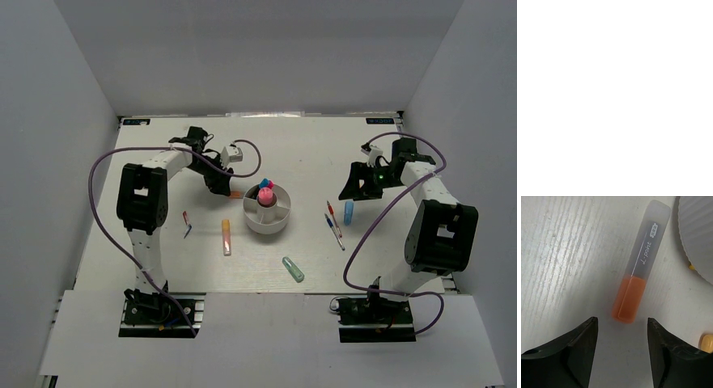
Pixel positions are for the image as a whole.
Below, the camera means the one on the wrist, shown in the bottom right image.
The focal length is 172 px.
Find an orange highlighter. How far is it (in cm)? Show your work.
Position in the image: (638, 268)
Endpoints: (630, 258), (652, 265)
Size in the image = sqrt((652 - 630)^2 + (265 - 258)^2) = 23 px
Actual size: about 2.3 cm
Distance = focal length * actual size / size in the image = 172 * 2.3 / 23 = 17.2 cm
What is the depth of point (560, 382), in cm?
7.0
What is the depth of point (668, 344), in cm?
8.7
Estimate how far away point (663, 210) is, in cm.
16.8
